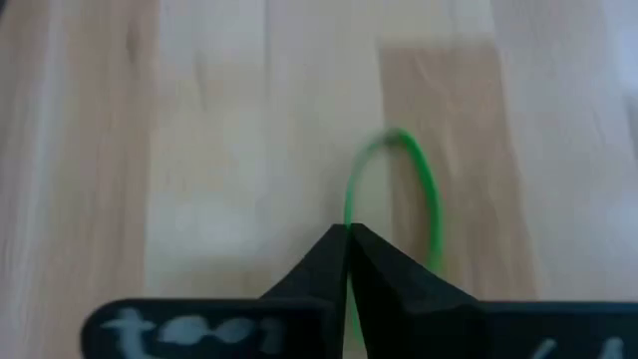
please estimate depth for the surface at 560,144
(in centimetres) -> 11.7 cm or so.
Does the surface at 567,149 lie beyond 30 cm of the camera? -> Nope.
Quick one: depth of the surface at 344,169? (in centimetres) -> 11.7 cm from the camera.
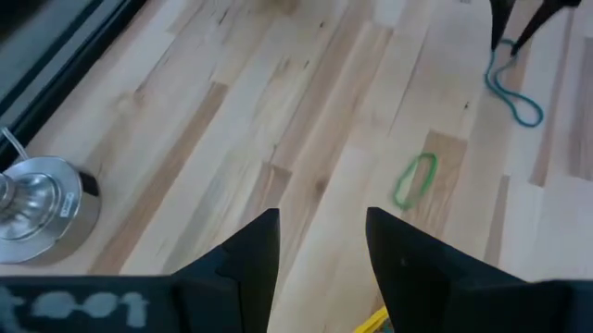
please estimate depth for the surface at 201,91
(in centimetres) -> 41.8 cm or so.
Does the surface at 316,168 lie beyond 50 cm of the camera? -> Nope.
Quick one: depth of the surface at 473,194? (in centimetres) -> 33.2 cm from the camera.
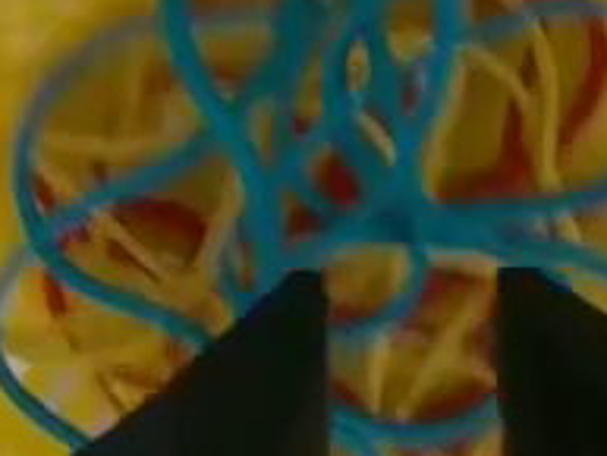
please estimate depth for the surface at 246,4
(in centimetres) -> 12.8 cm or so.
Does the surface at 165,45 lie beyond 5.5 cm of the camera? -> Yep.
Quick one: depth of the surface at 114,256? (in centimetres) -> 13.8 cm from the camera.
